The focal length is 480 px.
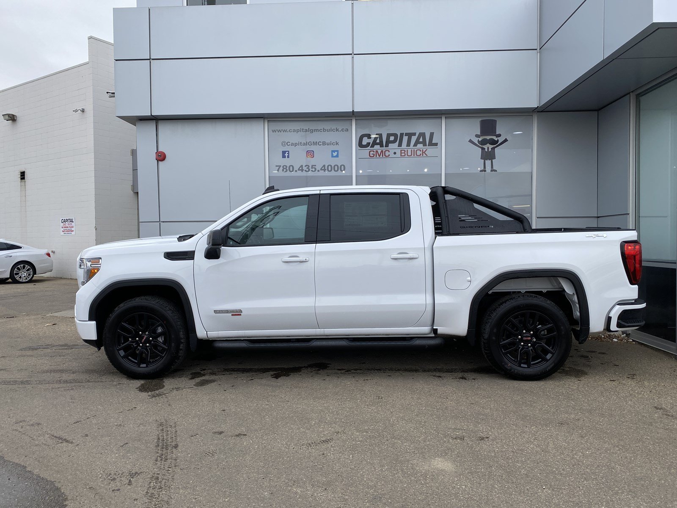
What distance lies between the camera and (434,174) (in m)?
8.89

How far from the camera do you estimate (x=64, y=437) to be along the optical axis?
3.74m

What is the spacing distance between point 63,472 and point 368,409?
2334 mm

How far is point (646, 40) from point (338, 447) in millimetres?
5498

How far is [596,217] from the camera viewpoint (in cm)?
852

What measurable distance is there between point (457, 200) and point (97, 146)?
15294mm

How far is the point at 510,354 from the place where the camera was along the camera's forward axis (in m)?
4.86

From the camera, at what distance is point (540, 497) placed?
2828mm

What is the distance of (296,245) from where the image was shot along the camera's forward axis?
4.85 metres

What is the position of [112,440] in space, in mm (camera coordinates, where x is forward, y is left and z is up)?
(3660, 1733, -1432)

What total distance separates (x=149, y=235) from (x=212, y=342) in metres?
4.84

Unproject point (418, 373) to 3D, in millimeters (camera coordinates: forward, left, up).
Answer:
(5250, -881, -1309)

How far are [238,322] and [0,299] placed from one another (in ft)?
33.3

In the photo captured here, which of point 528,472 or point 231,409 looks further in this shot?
point 231,409

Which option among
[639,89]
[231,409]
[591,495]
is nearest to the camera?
[591,495]

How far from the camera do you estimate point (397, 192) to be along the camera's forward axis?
16.5ft

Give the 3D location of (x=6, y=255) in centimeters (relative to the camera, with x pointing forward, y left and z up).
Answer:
(1550, 1077, -6)

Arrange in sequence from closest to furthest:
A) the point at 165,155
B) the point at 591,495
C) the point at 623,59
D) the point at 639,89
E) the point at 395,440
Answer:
the point at 591,495, the point at 395,440, the point at 623,59, the point at 639,89, the point at 165,155

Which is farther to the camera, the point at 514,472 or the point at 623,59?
the point at 623,59

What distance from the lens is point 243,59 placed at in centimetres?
871

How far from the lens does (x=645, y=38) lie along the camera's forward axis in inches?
210

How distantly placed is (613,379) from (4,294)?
14315 mm

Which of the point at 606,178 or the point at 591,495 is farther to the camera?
the point at 606,178
